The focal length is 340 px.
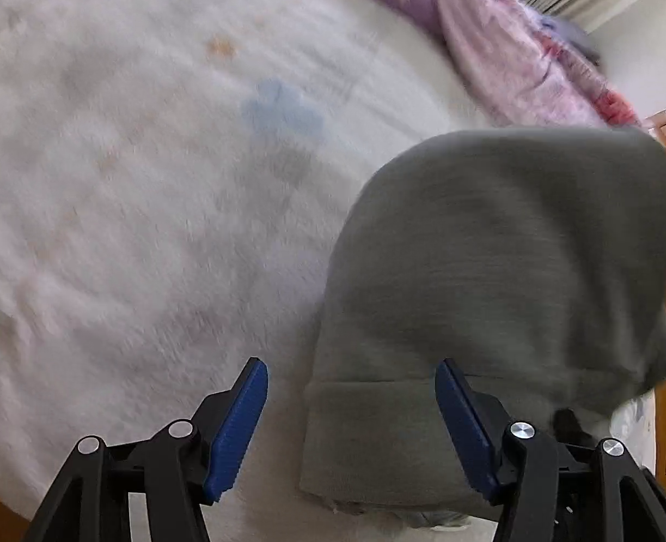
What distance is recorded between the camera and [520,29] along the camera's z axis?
23.31 inches

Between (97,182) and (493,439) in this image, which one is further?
(97,182)

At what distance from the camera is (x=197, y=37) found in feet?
0.946

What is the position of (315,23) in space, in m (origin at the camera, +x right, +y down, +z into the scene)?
(-0.032, -0.370, 0.398)

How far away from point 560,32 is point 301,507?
274.2 cm

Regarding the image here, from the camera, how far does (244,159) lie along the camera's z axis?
268 mm

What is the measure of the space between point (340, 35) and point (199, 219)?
0.381 meters

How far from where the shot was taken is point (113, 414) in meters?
0.162

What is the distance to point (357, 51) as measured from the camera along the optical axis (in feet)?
1.364

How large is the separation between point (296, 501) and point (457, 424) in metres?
0.168

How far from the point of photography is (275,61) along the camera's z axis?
0.328 meters

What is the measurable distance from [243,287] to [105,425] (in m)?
0.138

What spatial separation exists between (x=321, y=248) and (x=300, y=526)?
0.218m

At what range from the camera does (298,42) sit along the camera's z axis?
362mm

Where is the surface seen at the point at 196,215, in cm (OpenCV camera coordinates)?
(-10.2, -4.2, 23.3)

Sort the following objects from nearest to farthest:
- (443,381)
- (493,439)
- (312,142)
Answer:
(493,439) < (443,381) < (312,142)

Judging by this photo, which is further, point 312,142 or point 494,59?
point 494,59

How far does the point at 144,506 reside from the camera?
0.488ft

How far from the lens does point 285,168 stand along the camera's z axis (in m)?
0.284

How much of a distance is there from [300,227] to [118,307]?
0.506ft

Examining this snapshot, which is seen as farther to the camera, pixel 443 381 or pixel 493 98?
pixel 493 98

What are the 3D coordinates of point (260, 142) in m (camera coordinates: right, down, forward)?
(-0.067, -0.116, 0.281)

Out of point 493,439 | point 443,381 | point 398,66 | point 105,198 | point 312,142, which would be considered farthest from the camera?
point 398,66
